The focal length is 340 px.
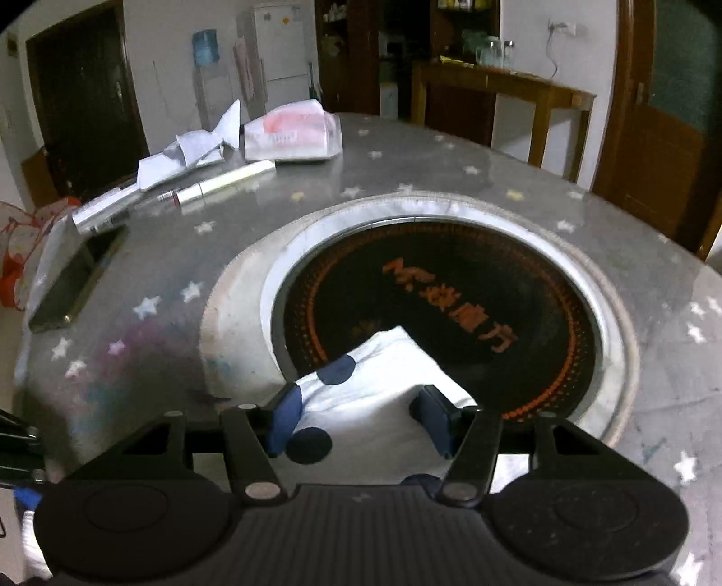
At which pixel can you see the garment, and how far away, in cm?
(383,383), 13.4 cm

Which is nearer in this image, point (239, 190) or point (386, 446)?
point (386, 446)

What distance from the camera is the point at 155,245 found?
1.035 ft

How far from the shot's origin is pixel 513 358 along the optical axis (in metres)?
0.20

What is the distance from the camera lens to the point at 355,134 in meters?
0.56

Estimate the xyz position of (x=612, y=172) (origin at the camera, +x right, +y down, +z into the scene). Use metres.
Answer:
(1.522, -0.852, 1.466)

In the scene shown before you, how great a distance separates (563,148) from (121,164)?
3.77m

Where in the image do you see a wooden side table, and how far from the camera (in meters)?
[500,85], 1.108 meters

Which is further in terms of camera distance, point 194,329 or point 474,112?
point 474,112

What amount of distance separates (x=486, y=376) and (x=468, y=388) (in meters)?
0.01

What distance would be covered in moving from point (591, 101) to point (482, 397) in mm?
2072

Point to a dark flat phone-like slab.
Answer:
(71, 279)

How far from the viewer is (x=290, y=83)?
270.5 cm

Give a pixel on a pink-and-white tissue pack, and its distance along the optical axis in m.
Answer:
(290,134), 0.390 m

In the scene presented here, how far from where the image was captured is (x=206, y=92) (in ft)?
8.32

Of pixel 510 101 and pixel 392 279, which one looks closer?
pixel 392 279

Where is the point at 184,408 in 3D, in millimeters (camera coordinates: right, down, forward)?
(-107, 58, 178)

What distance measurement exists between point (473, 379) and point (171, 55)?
3.68 metres

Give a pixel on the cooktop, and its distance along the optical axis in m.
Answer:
[451, 306], 0.235 m

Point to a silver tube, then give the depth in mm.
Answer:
(216, 185), 399 mm

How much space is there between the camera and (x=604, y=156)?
56.86 inches

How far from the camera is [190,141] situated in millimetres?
443

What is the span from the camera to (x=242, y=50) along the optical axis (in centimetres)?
238.7
